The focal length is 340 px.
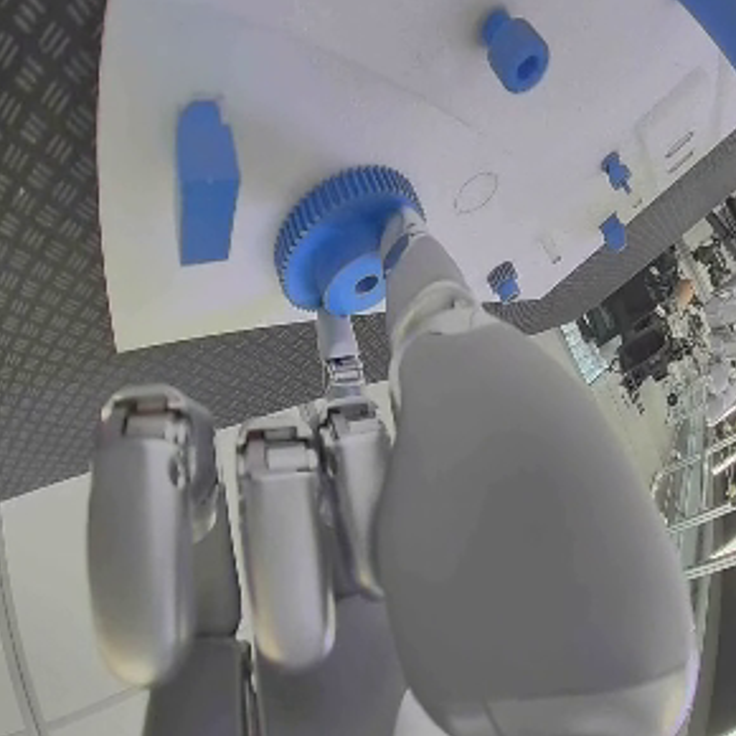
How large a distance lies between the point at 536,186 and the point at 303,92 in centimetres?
13.9

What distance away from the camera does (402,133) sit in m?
0.104

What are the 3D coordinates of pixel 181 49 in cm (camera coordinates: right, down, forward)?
(-4.3, -5.4, 5.8)

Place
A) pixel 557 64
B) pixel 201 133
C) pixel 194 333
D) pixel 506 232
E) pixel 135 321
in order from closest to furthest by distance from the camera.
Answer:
pixel 201 133, pixel 557 64, pixel 135 321, pixel 194 333, pixel 506 232

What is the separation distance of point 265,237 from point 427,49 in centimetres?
7.4

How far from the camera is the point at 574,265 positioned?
32.1cm

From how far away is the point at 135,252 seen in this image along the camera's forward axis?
0.097 metres

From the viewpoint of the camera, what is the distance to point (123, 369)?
0.149 meters

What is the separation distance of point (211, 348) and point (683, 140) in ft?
1.076

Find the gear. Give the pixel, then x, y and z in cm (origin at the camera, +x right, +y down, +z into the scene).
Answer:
(351, 234), at (-0.6, -3.7, 11.8)

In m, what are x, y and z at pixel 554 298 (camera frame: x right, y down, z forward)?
(0.245, -0.077, 0.409)

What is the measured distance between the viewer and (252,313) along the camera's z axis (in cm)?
15.9

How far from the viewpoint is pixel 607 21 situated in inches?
3.02

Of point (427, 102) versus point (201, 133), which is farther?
point (427, 102)

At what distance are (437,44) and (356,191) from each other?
1.75 inches

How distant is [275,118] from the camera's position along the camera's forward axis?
0.272 ft

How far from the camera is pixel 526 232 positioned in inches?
8.16

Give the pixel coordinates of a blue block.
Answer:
[209, 181]

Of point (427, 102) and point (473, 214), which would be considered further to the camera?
point (473, 214)
